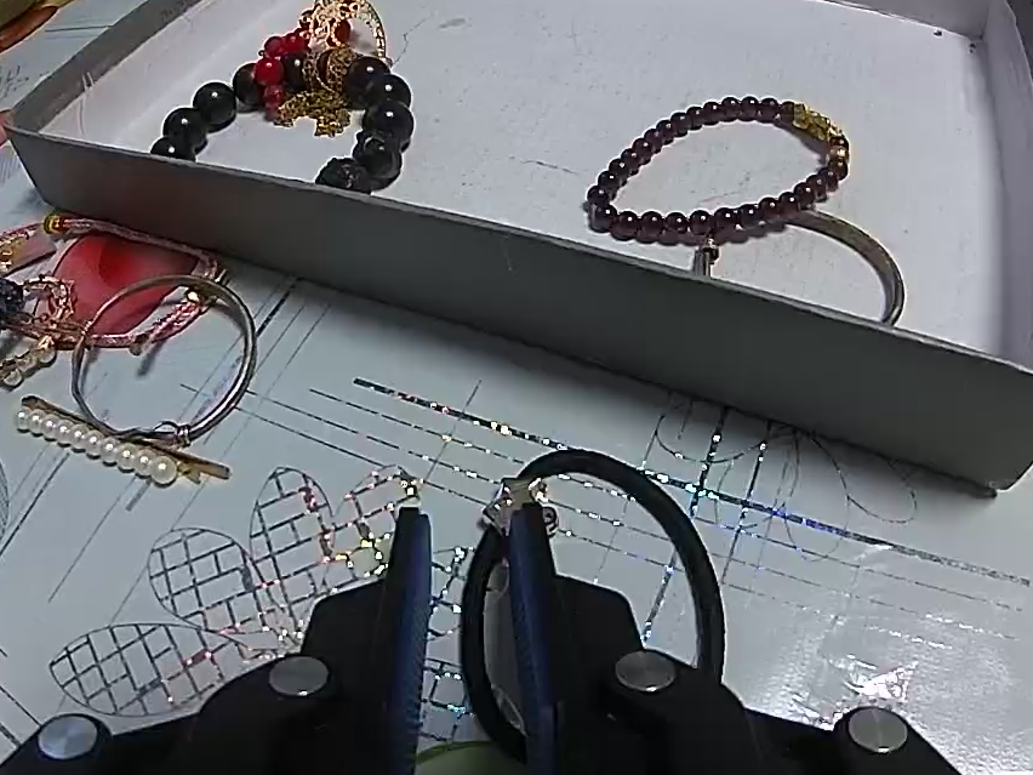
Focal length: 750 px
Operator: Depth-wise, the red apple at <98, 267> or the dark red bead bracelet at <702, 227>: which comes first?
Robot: Weighing the red apple at <98, 267> against the dark red bead bracelet at <702, 227> for camera distance, the nearer is the dark red bead bracelet.
